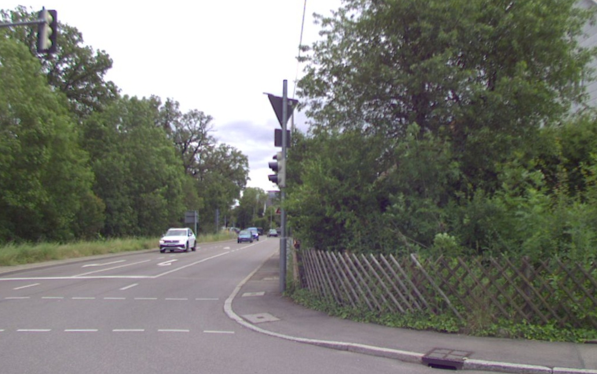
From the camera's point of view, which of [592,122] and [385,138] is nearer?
[385,138]

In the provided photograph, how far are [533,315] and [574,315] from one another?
22.8 inches

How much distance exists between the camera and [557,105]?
36.8ft

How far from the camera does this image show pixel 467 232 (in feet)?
33.5

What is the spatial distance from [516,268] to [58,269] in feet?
64.8

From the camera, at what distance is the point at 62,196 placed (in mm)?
37262

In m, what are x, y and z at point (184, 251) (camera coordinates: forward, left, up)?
(38.63, 7.73, -4.26)

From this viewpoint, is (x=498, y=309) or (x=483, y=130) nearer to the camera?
(x=498, y=309)

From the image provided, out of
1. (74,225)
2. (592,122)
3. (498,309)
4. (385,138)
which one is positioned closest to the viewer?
(498,309)

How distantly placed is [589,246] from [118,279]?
1375cm

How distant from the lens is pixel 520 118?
11.5 meters

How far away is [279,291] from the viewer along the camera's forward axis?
13.8 meters

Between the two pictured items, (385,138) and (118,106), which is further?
(118,106)

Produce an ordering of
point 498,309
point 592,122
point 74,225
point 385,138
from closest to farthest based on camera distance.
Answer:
point 498,309 < point 385,138 < point 592,122 < point 74,225

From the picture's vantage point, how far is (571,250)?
29.6 feet

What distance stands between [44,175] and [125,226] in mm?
16602

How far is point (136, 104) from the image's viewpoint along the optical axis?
2115 inches

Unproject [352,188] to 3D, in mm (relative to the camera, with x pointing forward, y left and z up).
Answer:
(11542, -1063, -23)

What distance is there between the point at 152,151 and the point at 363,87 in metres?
45.9

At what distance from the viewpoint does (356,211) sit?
11.6 m

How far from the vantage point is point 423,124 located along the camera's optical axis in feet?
39.9

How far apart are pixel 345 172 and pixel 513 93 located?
3520mm

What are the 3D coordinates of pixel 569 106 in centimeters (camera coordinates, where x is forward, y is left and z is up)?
(1087, -498, 143)
